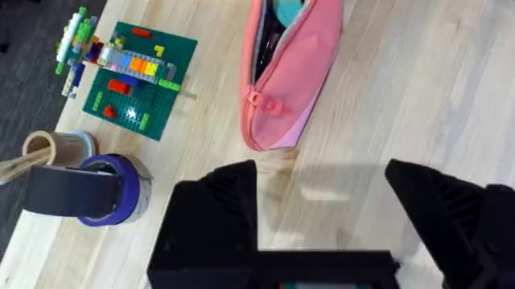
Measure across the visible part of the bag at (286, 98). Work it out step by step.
Physical size ≈ 14.2 cm
Edges: (283, 146), (293, 19)
Apparent size = sqrt((293 - 283)^2 + (146 - 19)^2) = 127 px
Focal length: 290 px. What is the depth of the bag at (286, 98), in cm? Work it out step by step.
Distance = focal length * physical size / apparent size = 290 * 14.2 / 127 = 32.4 cm
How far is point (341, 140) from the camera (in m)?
0.357
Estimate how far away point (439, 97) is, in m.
0.332
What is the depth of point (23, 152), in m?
0.415
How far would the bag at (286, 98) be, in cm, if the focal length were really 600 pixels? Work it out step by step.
Distance = focal length * physical size / apparent size = 600 * 14.2 / 127 = 67.1 cm
